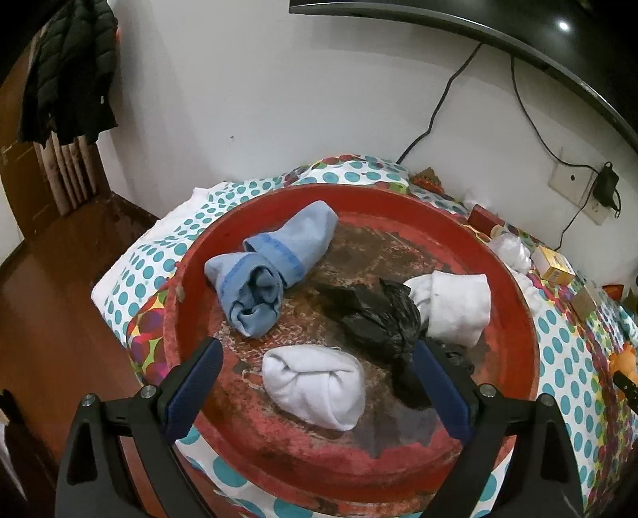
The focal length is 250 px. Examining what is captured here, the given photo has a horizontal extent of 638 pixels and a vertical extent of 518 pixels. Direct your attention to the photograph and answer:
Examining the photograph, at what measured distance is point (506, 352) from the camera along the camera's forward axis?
17.7 cm

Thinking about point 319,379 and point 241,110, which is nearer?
point 319,379

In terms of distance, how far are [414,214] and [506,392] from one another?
9.23 inches

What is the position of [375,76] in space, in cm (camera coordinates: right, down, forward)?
(10.5, -35.3, 33.5)

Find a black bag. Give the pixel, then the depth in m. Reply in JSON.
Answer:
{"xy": [383, 319], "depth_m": 0.160}

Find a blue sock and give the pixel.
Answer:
(279, 264)

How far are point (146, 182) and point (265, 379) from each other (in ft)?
4.345

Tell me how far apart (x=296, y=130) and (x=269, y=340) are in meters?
0.479

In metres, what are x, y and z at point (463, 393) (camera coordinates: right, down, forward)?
(0.049, 0.041, 0.064)

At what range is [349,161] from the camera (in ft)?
1.280

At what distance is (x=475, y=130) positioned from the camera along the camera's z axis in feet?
1.014

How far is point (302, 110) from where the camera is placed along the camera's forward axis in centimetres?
44.7

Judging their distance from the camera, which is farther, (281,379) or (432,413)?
(432,413)

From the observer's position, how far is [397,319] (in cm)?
16.0

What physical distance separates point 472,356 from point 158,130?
111.9cm

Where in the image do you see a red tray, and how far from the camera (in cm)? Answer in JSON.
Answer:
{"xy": [514, 287], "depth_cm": 19.5}

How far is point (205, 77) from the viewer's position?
0.477 m

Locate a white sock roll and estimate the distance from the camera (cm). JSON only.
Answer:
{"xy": [315, 381], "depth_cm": 11.7}

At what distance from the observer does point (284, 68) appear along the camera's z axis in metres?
0.393

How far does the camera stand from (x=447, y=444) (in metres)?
0.126

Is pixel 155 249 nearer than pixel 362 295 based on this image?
No
